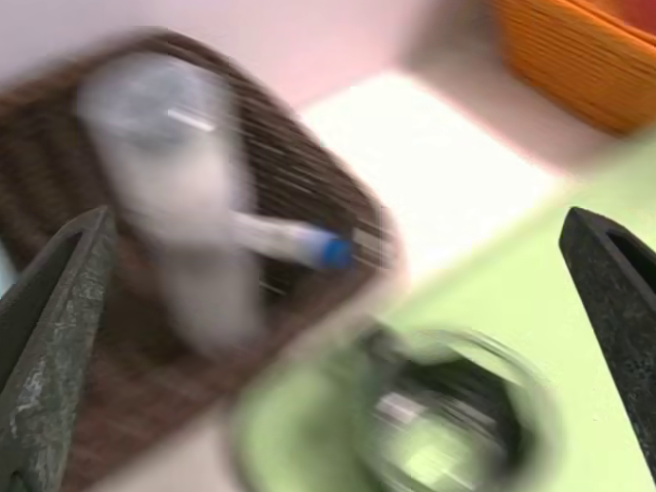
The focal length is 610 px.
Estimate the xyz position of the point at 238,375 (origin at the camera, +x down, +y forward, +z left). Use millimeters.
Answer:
(45, 210, 31)

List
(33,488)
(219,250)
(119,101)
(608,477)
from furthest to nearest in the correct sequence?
(608,477)
(219,250)
(119,101)
(33,488)

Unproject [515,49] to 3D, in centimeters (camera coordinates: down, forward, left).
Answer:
(-13.8, 44.1, -13.2)

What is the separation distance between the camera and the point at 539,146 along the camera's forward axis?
0.422m

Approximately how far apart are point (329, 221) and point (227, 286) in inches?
2.03

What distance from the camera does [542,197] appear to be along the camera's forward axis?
1.279ft

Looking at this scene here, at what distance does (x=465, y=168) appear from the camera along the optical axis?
40.8cm

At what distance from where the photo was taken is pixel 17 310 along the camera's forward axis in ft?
0.291

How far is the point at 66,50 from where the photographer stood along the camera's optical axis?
0.999ft

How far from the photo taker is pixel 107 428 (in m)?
0.189

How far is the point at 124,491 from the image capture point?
26.8cm

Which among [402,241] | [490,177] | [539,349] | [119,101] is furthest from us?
[490,177]

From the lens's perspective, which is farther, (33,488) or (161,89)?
(161,89)

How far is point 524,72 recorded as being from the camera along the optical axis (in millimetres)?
453

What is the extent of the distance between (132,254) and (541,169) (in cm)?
26.3

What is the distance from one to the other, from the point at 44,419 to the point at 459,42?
1.582 feet

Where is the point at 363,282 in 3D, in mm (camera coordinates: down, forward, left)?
(14, 232, -13)

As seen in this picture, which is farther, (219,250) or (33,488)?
(219,250)

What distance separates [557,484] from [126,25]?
0.306 metres

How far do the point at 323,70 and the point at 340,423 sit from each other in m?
0.251

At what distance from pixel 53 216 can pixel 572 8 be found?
328 millimetres

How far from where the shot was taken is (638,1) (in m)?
0.417

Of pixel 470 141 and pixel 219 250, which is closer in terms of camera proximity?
pixel 219 250
